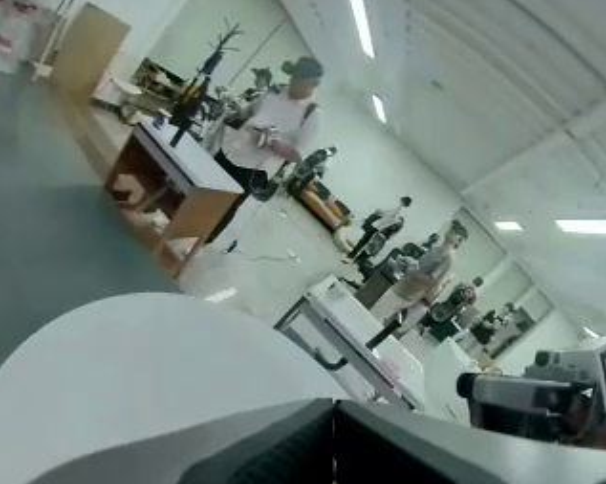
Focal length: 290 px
Between the spot at pixel (182, 180) and the spot at pixel (234, 374), which is nearer the lens?
The spot at pixel (234, 374)
Between the spot at pixel (482, 77) and the spot at pixel (325, 270), which is nearer the lens?
The spot at pixel (482, 77)
Between the spot at pixel (310, 297) and the spot at pixel (452, 196), which is nearer the lens?
The spot at pixel (310, 297)
